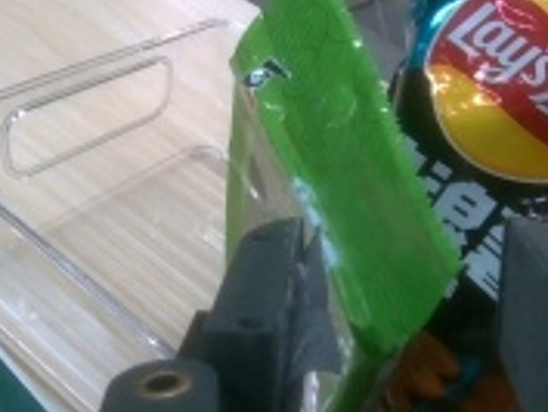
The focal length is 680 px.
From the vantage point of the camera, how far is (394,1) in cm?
189.8

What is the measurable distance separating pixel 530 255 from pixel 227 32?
0.412 metres

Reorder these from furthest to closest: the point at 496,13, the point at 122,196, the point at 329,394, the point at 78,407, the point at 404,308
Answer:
the point at 122,196 > the point at 78,407 > the point at 496,13 > the point at 329,394 > the point at 404,308

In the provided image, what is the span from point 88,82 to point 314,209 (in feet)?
0.536

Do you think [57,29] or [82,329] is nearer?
[82,329]

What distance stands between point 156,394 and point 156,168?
0.297 metres

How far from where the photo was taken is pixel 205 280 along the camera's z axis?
310 millimetres

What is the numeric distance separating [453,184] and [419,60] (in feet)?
0.115

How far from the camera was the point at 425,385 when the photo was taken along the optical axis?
0.678 ft

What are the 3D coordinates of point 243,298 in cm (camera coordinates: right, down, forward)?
(-0.3, 1.1, 8.1)

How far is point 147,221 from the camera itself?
1.083ft

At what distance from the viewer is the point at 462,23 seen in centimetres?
17.5

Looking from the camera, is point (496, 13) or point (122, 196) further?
point (122, 196)

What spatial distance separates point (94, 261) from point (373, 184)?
0.650 ft

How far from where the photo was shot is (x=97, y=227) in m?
0.321

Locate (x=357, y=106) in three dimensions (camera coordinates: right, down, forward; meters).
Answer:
(0.019, -0.022, 0.153)

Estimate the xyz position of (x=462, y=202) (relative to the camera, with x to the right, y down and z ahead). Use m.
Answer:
(0.053, -0.001, 0.184)

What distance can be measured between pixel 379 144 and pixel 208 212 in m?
0.209

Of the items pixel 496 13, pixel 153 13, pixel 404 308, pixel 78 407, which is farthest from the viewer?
pixel 153 13

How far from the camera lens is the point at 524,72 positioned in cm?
16.7

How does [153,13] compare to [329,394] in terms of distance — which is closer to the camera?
[329,394]

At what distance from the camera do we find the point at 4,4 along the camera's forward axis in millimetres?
443

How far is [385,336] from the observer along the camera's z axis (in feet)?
0.416
